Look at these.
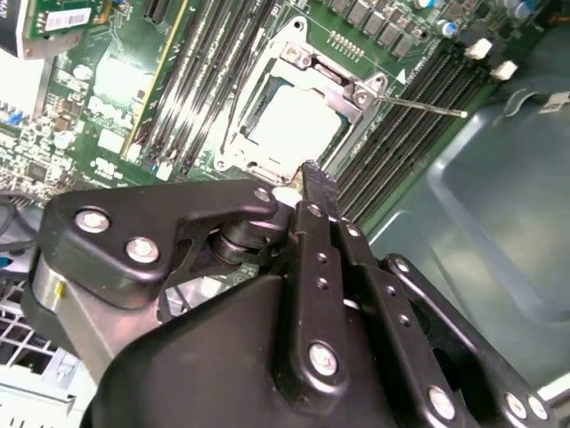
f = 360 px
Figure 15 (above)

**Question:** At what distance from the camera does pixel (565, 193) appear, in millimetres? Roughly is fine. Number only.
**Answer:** 149

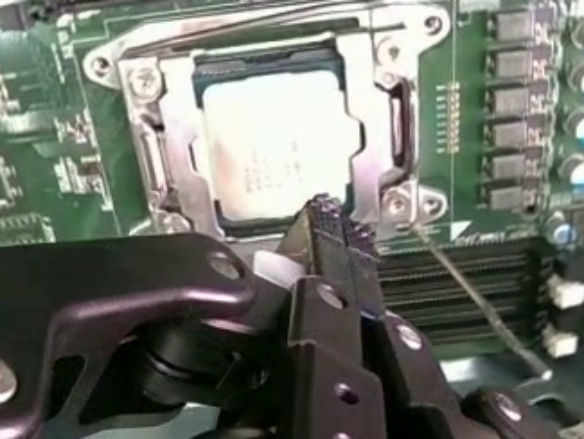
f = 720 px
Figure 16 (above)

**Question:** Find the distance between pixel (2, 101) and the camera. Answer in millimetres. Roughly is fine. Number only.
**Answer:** 209

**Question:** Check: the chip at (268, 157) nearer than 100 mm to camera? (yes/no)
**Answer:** no

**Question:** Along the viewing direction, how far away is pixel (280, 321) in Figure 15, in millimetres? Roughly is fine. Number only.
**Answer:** 75

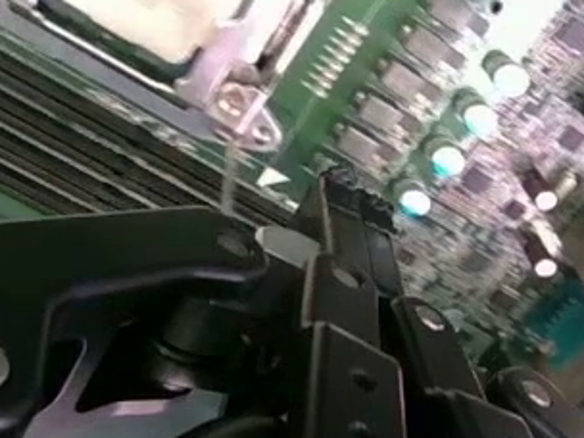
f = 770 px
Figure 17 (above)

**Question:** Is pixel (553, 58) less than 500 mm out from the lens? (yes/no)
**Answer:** yes

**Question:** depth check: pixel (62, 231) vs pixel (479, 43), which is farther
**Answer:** pixel (479, 43)

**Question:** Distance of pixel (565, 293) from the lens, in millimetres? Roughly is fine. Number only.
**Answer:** 231

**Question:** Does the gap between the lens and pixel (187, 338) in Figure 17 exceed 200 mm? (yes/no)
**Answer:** no

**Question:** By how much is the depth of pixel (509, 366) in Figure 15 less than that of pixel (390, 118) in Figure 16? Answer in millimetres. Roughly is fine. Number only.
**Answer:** 120

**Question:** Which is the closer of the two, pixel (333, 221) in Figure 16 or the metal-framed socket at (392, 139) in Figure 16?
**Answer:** pixel (333, 221) in Figure 16

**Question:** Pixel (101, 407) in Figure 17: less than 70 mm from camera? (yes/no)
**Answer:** no

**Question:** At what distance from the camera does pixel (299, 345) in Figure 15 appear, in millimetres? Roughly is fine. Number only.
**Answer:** 63

